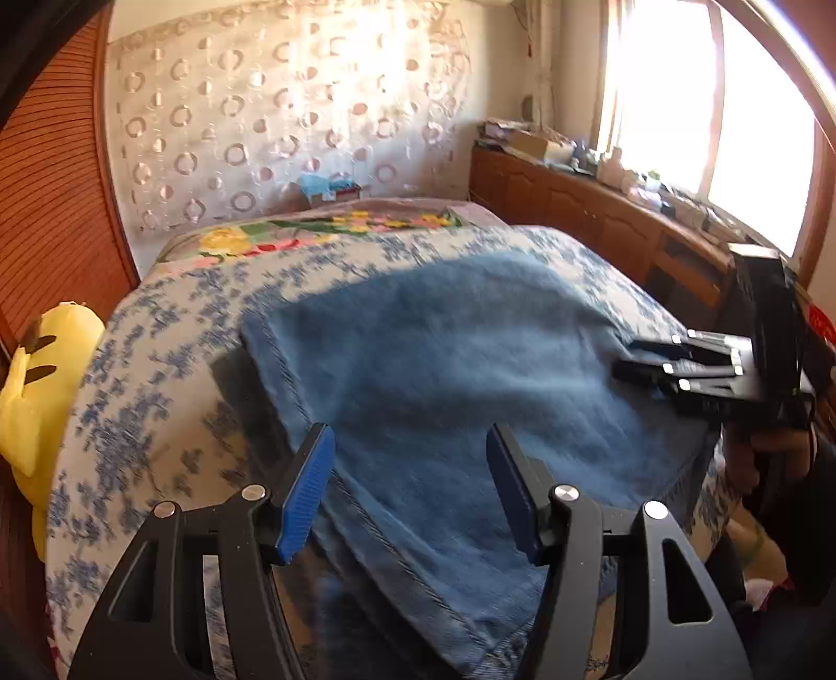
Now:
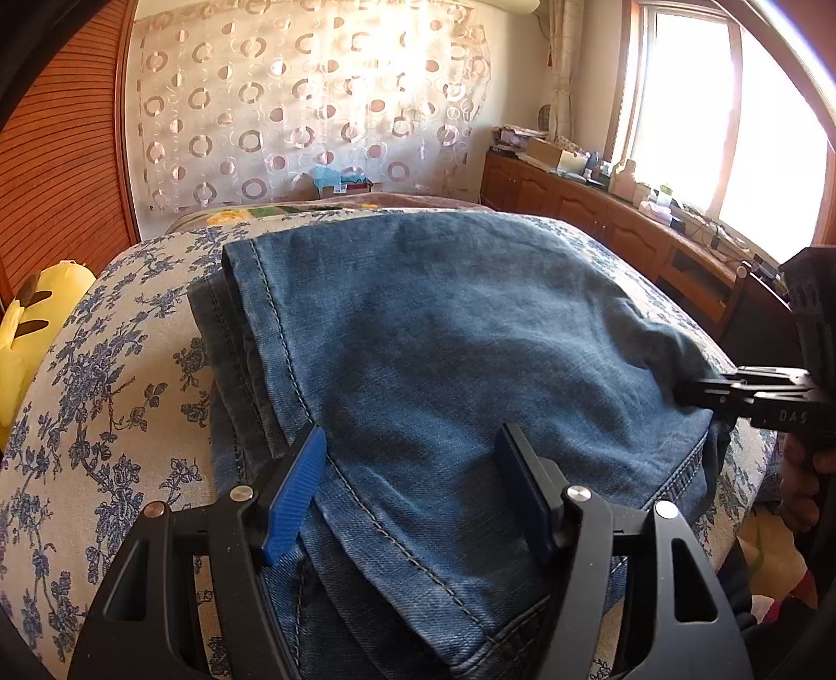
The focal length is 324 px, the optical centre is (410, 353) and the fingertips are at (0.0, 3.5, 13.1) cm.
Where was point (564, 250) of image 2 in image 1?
[555, 285]
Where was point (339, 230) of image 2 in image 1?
[342, 297]
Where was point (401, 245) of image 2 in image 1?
[402, 303]
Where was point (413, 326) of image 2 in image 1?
[419, 383]
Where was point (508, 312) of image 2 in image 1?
[502, 362]
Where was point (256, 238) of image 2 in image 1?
[264, 305]
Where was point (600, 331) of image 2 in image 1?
[589, 367]
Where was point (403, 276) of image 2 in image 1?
[406, 334]
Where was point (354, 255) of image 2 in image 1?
[359, 319]
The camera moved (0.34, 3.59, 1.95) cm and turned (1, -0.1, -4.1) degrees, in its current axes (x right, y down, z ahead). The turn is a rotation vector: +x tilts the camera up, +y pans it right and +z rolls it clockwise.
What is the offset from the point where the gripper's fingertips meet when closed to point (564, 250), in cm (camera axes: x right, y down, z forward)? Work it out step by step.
Match in image 1: (555, 285)
Lens distortion: too large to triangulate
Estimated depth ≈ 21.6 cm
Right of the camera ≈ 11.7 cm
Down from the camera ≈ -7.8 cm
Offset = (right, down, depth) - fingertips = (11.7, -7.8, 21.6) - (0.0, 3.5, 13.1) = (11.7, -11.3, 8.5) cm
Between the fingers? no
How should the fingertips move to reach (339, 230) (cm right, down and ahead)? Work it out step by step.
Match in image 1: (342, 297)
Lens distortion: too large to triangulate
Estimated depth ≈ 16.1 cm
Right of the camera ≈ -3.8 cm
Down from the camera ≈ -6.5 cm
Offset = (right, down, depth) - fingertips = (-3.8, -6.5, 16.1) - (0.0, 3.5, 13.1) = (-3.8, -10.0, 3.0) cm
Between the fingers? no
